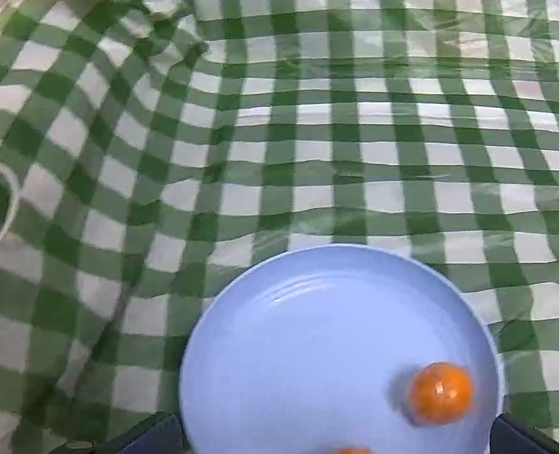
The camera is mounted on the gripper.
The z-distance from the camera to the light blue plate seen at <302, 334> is 32 cm.
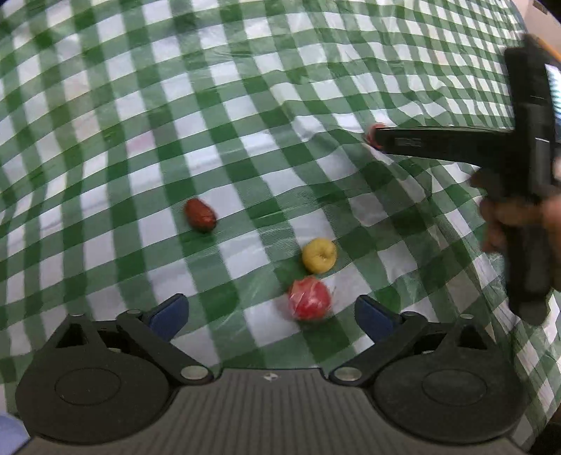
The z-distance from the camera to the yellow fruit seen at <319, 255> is 19 cm.
